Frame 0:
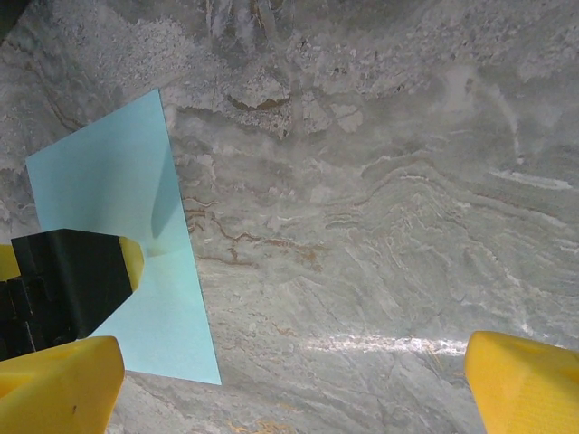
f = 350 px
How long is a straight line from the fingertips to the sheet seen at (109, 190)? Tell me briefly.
Around 22.8 cm to the sheet seen at (109, 190).
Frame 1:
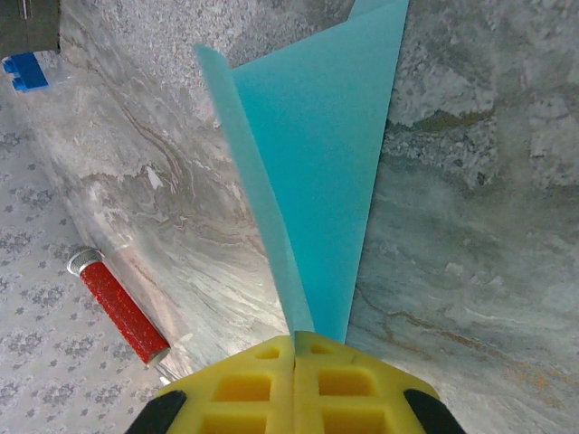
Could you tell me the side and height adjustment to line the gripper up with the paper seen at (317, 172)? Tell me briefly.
Jog 0.8 cm right and 3.3 cm up.
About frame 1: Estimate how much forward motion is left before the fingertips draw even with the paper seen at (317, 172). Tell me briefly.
Estimated 4.9 cm.
